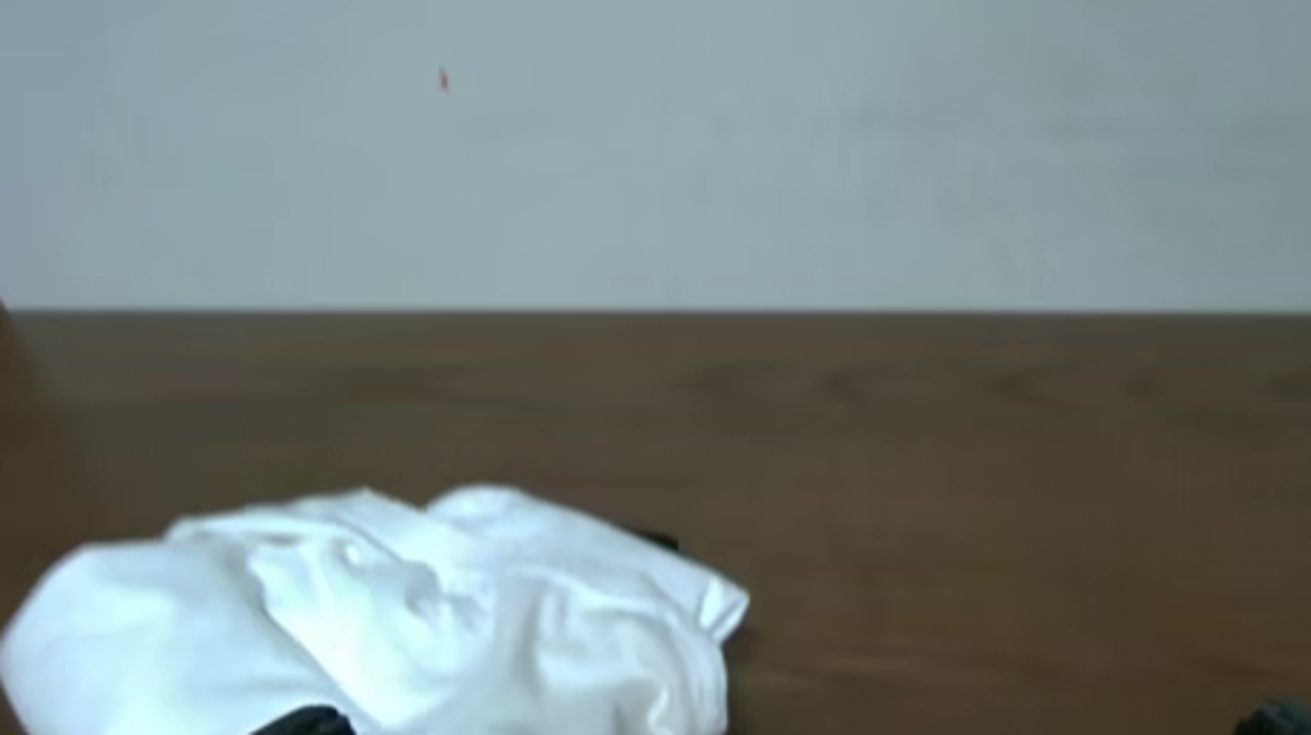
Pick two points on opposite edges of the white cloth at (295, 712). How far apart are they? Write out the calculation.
Physical span ≈ 22.4 cm
Endpoints: (15, 712), (725, 712)
Apparent span = 725 − 15 = 710 px
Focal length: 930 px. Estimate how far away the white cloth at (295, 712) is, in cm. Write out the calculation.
Depth = focal length × physical span ÷ apparent span = 930 × 22.4 ÷ 710 = 29.3 cm
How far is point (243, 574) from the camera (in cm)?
33.9
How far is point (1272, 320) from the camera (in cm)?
71.3
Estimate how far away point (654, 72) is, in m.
0.597
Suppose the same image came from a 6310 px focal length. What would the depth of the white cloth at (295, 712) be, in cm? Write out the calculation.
Depth = focal length × physical span ÷ apparent span = 6310 × 22.4 ÷ 710 = 199.1 cm
